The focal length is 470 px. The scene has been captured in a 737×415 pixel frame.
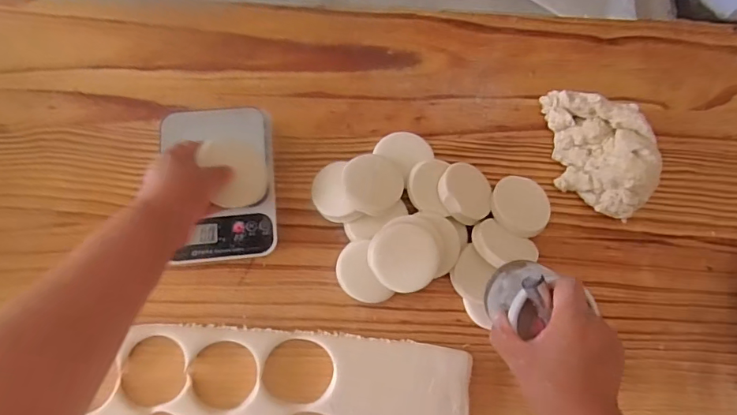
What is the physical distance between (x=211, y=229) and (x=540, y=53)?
480mm

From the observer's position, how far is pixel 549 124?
23.55 inches

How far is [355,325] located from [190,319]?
190 mm

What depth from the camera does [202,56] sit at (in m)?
0.61

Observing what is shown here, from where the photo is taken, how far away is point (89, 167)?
0.60 metres

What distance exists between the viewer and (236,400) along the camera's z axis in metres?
0.53

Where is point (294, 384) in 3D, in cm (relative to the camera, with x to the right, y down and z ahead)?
(-8.3, 20.0, 52.8)

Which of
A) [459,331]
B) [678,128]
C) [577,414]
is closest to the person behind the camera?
[577,414]

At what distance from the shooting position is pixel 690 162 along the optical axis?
589 millimetres

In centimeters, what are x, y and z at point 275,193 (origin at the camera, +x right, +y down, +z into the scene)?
(-11.1, -1.7, 56.4)

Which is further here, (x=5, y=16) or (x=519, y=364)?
(x=5, y=16)

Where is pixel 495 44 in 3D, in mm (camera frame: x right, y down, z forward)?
(169, -218, 627)

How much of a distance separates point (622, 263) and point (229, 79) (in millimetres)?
547

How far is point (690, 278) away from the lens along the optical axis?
56.5cm

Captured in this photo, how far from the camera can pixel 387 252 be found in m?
0.51

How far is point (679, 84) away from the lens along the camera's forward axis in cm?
61.2

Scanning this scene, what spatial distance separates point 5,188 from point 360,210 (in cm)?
44.2

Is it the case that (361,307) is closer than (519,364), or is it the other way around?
(519,364)

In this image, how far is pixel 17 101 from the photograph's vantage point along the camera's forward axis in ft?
1.99

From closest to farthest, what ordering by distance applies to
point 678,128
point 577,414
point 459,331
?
point 577,414 < point 459,331 < point 678,128

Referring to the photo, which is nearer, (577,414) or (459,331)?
(577,414)

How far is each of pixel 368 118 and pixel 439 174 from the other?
0.12 metres

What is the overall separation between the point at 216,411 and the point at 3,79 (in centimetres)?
51.3
